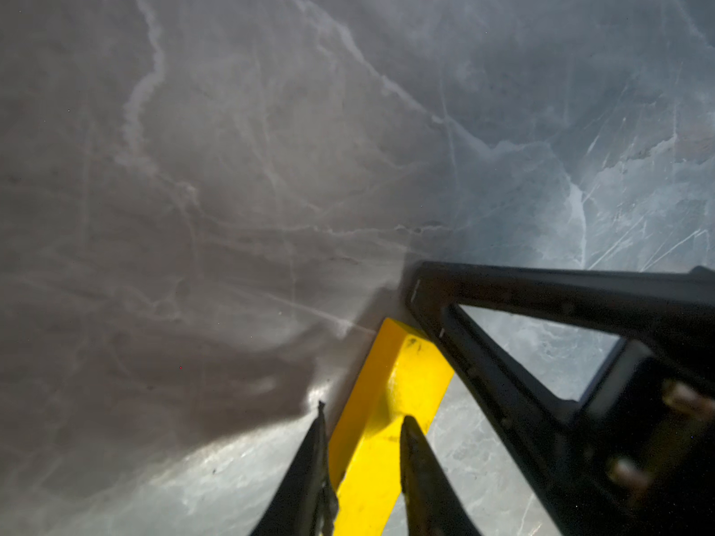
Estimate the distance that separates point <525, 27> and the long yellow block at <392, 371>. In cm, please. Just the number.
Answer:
12.8
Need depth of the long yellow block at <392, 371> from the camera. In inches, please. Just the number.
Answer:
3.9
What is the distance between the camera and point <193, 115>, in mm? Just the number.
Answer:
73
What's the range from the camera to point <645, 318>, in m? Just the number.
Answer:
0.060
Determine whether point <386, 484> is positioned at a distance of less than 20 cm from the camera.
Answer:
yep
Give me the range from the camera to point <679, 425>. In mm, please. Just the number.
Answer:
58
